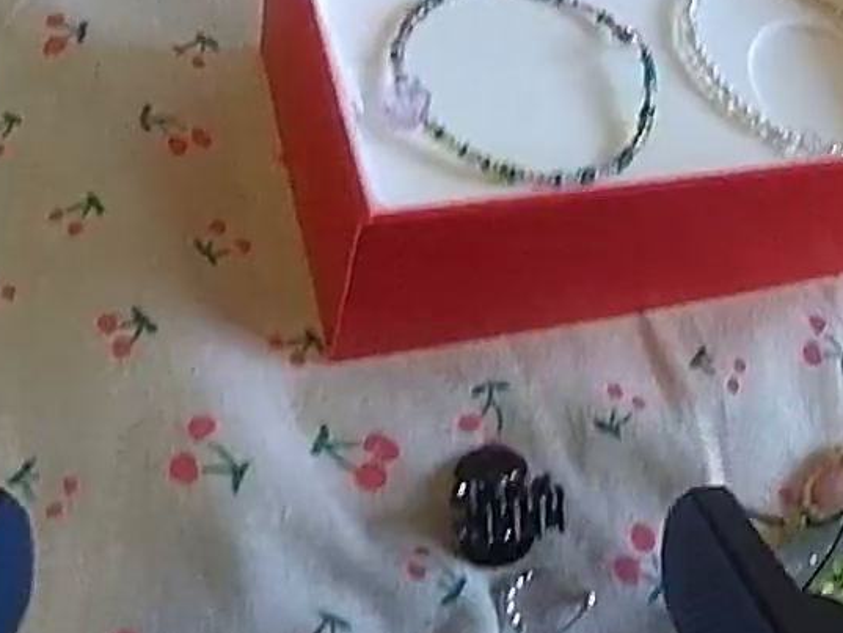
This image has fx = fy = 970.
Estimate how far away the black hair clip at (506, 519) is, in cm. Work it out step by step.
Physical size: about 2.5 cm
Endpoints: (506, 446), (506, 567)
Size in pixels = 567 - 446 = 121 px
Depth = focal length * physical size / size in pixels = 970 * 2.5 / 121 = 20.0 cm
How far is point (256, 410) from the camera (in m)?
0.196
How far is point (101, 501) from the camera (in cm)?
18.3
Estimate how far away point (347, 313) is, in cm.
18.9
